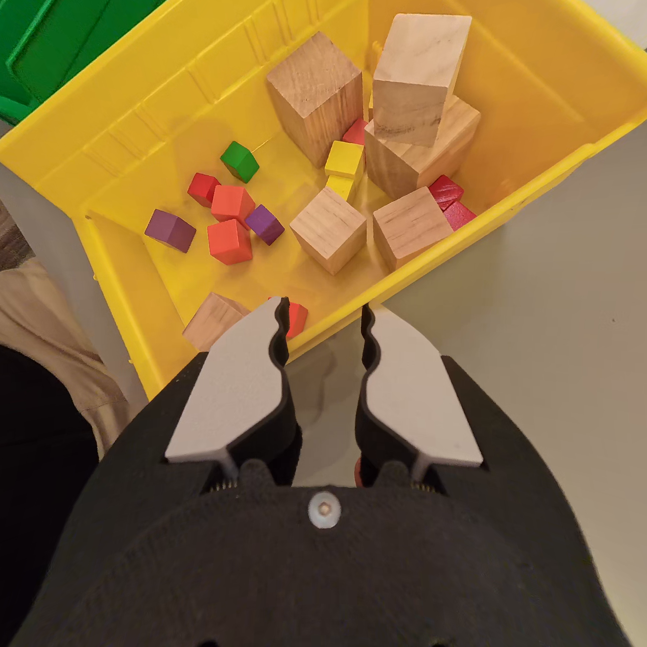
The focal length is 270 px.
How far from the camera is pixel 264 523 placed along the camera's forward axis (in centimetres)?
4.7

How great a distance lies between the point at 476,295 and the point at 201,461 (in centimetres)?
20.5

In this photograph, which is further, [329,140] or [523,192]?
[329,140]

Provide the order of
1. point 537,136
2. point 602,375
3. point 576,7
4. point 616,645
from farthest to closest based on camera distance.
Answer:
point 602,375, point 537,136, point 576,7, point 616,645

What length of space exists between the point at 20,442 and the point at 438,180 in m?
0.385

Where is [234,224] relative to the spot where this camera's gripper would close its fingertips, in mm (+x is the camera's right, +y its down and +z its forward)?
(-71, -68, 69)

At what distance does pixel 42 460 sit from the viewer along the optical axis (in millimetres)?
229

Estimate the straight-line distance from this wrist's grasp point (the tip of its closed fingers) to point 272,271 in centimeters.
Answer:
10.1

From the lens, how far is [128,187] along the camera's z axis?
0.219 meters

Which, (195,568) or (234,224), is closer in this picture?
(195,568)

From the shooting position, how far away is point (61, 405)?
26.6 cm

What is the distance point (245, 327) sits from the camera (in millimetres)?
104

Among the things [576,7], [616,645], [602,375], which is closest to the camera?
[616,645]

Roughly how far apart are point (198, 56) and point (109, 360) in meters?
0.251

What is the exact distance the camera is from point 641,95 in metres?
0.108

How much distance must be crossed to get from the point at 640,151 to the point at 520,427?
0.701 feet

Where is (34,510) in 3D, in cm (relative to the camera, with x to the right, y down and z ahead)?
(-22.7, 14.6, 21.3)

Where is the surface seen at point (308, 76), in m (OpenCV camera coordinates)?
(-0.010, -0.173, 0.190)

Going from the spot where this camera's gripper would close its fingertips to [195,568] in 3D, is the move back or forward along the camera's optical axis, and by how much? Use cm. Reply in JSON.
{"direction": "back", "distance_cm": 10.1}

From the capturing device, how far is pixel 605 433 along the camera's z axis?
174mm

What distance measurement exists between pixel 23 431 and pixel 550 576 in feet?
1.135

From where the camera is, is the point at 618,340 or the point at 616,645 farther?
the point at 618,340

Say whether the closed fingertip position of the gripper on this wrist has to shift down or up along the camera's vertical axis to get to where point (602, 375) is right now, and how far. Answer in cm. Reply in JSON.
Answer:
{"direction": "down", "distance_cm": 4.4}

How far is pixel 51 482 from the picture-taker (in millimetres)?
229

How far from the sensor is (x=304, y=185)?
0.234 m

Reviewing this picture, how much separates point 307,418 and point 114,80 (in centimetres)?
25.7

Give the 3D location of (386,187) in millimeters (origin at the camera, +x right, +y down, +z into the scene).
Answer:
(49, -105, 210)
